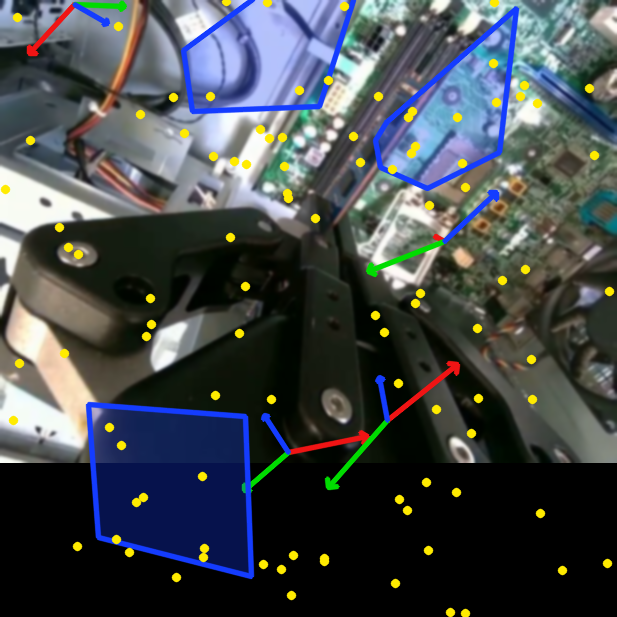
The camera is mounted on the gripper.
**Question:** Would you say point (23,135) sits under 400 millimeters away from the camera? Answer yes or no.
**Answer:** Yes.

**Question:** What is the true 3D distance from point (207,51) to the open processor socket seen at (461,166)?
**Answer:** 191 millimeters.

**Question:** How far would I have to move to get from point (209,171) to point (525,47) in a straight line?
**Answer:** 221 millimeters.

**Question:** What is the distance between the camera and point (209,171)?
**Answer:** 270 millimeters.

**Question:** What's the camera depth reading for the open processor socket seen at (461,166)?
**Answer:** 273 millimeters.

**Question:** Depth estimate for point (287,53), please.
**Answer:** 249 millimeters.

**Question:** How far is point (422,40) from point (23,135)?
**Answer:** 236 millimeters.

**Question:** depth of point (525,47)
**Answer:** 236 millimeters.

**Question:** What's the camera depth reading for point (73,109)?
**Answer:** 222 millimeters.

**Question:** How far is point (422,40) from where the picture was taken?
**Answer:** 227 millimeters.

